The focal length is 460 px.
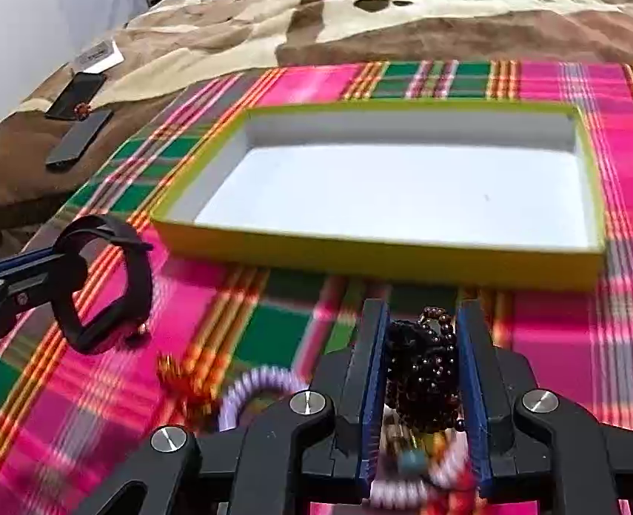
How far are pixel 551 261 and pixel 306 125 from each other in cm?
24.3

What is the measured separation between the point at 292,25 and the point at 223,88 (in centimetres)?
39.7

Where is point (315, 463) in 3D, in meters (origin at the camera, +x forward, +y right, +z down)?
(0.072, -0.002, 0.035)

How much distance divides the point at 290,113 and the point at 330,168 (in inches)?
2.84

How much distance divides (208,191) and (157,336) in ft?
0.435

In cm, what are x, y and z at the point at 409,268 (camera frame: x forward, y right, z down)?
(24.1, 5.0, 0.6)

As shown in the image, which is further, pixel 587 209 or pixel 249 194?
pixel 249 194

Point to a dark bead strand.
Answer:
(421, 370)

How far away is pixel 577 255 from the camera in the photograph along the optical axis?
0.632 feet

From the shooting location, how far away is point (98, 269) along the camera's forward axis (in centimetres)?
33.0

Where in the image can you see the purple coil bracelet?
[255,392]

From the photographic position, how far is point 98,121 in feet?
2.375

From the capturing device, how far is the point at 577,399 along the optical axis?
175mm

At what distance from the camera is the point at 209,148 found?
35.4 centimetres

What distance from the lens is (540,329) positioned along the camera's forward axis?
0.674ft

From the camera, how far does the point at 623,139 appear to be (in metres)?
0.286

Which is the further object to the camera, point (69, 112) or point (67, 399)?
point (69, 112)

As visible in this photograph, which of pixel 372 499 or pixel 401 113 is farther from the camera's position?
pixel 401 113

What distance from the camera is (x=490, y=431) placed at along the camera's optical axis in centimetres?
6.9
